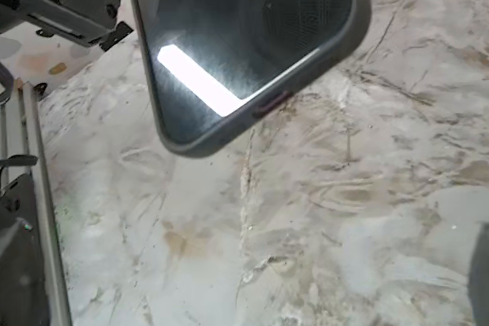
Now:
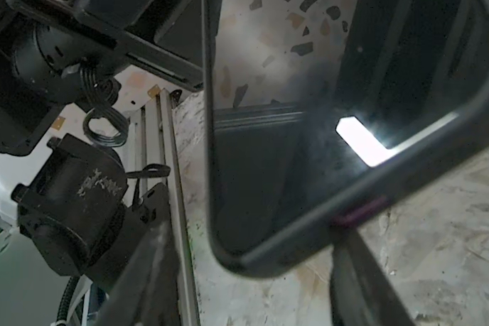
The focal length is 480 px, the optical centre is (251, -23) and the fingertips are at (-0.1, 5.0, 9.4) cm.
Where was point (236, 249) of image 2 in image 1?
[183, 139]
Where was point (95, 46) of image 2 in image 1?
out of view
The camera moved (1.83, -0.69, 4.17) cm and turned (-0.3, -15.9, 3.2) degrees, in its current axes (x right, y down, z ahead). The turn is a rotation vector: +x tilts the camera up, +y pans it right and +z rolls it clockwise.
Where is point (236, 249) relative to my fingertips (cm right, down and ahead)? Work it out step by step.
Match in image 1: (183, 139)
Lens distortion: small
With the camera's turn undone = (183, 139) rotated by (0.3, 15.9, -3.2) degrees = (326, 136)
Shift in y = 136 - 249 = -113 px
Pixels from centre = 136 - (-23) = 159 px
Depth = (focal length * move down - pixels from centre * move ahead) / shift = (480 * (-0.69) - 159 * 4.17) / (-113) = (-331.2 - 663.03) / (-113) = -994.23 / (-113) = 8.8 cm
Right of the camera ≈ -0.3 cm
Down from the camera ≈ 4.7 cm
From the fingertips = (right, down, depth) - fingertips = (-0.3, 4.7, 8.8) - (-0.1, 5.0, 9.4) = (-0.2, -0.3, -0.6) cm
If I closed now, would that point be between the fingertips? yes
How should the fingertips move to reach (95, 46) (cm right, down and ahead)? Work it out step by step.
Match in image 1: out of view, so can't triangulate
Depth ≈ 21.6 cm
Right of the camera ≈ -7.0 cm
Down from the camera ≈ 2.9 cm
From the fingertips = (right, down, depth) - fingertips = (-7.0, 2.9, 21.6) - (-0.1, 5.0, 9.4) = (-6.9, -2.1, 12.2) cm
If I closed now, would that point be between the fingertips? no
